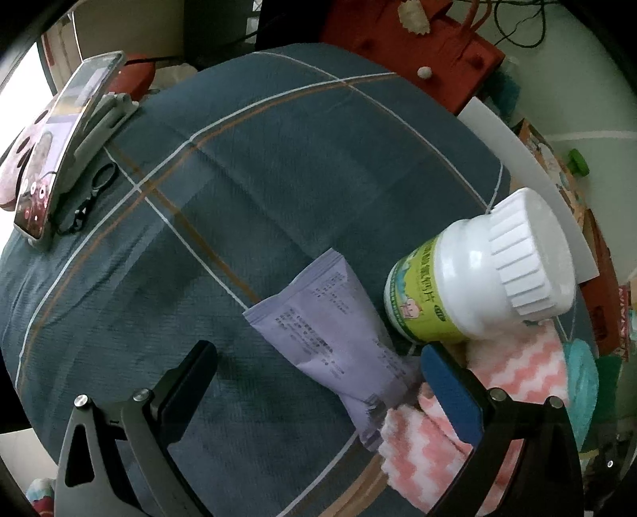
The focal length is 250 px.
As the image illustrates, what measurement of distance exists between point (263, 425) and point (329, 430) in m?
0.03

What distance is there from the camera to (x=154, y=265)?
11.0 cm

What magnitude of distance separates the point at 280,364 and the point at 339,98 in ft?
0.73

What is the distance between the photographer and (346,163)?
0.520ft

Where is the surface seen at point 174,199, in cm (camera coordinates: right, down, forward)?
(-8.4, -4.4, 12.3)

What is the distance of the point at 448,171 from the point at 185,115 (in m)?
0.23

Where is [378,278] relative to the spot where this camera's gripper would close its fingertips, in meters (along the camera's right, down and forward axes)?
(0.036, -0.032, 0.008)

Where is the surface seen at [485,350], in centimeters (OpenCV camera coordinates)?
(10.1, 4.6, 11.6)

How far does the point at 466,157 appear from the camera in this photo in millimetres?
207

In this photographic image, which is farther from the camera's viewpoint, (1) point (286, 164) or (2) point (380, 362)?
(1) point (286, 164)

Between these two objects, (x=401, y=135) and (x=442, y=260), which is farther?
(x=401, y=135)

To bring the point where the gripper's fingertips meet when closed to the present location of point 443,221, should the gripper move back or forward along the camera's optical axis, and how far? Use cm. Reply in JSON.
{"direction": "forward", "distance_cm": 3.2}

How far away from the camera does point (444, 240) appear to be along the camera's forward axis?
0.09 meters

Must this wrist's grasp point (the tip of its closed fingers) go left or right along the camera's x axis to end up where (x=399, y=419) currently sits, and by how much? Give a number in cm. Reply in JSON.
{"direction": "right", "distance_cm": 4.2}

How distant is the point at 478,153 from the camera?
0.22 m

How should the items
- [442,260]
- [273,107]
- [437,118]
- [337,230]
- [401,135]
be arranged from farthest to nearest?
[437,118]
[401,135]
[273,107]
[337,230]
[442,260]

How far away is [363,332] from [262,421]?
68 millimetres

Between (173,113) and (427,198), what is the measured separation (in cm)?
21.4

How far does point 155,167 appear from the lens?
12.5 centimetres

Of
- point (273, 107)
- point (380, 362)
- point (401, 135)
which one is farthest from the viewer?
point (401, 135)

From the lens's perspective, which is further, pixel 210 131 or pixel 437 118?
pixel 437 118

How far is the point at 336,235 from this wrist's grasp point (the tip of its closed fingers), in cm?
5.9

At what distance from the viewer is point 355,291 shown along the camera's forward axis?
118 millimetres

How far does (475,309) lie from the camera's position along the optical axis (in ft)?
0.25

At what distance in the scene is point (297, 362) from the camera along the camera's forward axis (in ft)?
0.36

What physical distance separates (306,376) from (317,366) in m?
0.01

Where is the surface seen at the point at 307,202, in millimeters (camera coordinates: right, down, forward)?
(-6, -43, 143)
